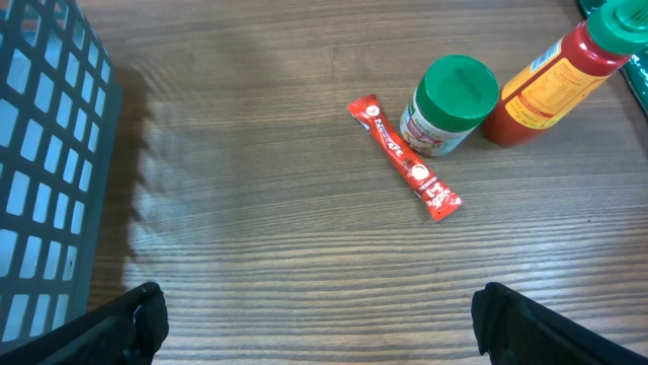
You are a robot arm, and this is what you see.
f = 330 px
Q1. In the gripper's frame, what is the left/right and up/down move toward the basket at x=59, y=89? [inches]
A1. It's 8 inches left and 1 inch up.

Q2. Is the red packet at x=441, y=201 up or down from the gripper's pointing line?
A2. Move down.

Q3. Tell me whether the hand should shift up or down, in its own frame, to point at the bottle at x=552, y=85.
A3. Go up.

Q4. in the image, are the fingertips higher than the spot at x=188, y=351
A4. Yes.

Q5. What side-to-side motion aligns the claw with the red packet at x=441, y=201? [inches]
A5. Maybe 5 inches right.

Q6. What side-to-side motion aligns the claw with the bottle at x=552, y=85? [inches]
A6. Maybe 7 inches right.

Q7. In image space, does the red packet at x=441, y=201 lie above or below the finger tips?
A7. In the image, the red packet at x=441, y=201 is above the finger tips.

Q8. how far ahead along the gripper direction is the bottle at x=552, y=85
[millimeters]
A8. I'd say 209 millimeters.

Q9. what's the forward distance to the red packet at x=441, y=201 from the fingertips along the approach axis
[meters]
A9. I'd say 0.21 meters.

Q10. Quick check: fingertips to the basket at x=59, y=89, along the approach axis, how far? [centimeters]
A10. 18 centimeters ahead.

